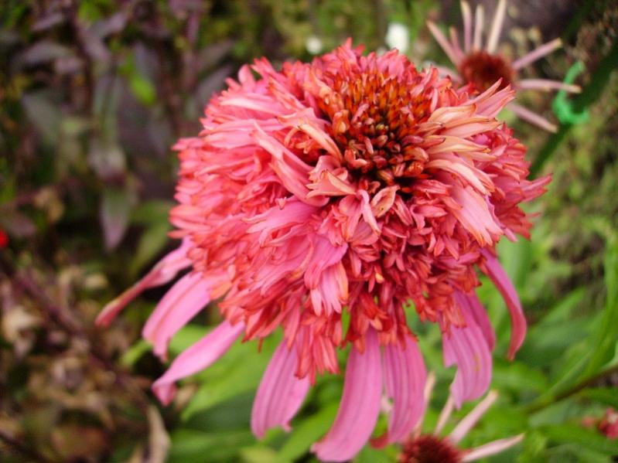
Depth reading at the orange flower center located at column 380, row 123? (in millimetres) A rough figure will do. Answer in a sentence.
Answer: Measured from the camera, the orange flower center located at column 380, row 123 is 135 millimetres away.
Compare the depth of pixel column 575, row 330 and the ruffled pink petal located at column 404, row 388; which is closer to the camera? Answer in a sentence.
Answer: In the depth comparison of pixel column 575, row 330 and the ruffled pink petal located at column 404, row 388, the closer one is the ruffled pink petal located at column 404, row 388.
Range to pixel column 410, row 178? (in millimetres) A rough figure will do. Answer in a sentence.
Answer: The camera sees pixel column 410, row 178 at a depth of 135 millimetres.
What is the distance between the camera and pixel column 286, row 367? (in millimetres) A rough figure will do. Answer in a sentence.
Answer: The estimated depth of pixel column 286, row 367 from the camera is 153 millimetres.
